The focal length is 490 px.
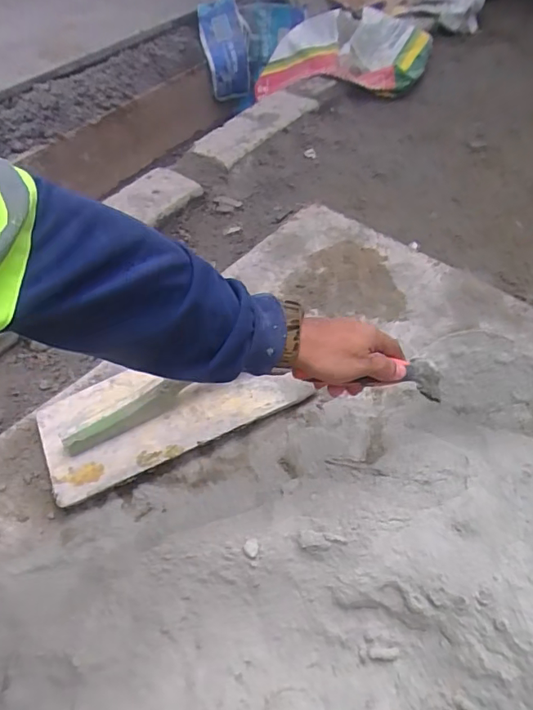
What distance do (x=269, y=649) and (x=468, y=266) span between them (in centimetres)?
66.3

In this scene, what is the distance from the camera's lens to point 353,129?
1078 mm

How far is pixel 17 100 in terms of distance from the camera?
0.99 metres

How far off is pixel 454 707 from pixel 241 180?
84.6 centimetres

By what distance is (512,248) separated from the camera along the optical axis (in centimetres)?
84.6

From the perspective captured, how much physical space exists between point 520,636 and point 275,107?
1023 mm

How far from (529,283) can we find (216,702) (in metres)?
0.71

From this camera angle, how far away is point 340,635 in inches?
18.08

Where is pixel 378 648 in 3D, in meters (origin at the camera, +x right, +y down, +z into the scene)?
(0.101, 0.266, 0.459)

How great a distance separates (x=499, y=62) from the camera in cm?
136.2

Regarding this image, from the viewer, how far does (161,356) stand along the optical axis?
1.204ft

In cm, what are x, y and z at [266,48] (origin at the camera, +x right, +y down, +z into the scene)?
(0.1, -85.8, 136.2)

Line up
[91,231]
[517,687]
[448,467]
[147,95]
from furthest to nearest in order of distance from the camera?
[147,95] → [448,467] → [517,687] → [91,231]

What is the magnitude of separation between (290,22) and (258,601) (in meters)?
1.47

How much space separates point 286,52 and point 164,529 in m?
1.17

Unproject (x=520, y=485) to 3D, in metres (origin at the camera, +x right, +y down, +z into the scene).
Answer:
(0.270, 0.139, 0.540)

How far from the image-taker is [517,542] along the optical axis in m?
0.48

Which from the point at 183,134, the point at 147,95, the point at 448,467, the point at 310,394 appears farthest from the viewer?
the point at 183,134

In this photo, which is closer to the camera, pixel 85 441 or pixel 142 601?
pixel 142 601

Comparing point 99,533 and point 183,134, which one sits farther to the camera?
point 183,134

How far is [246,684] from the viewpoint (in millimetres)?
440

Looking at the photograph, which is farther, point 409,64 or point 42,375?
point 409,64

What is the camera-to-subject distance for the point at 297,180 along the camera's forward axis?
98.3 cm
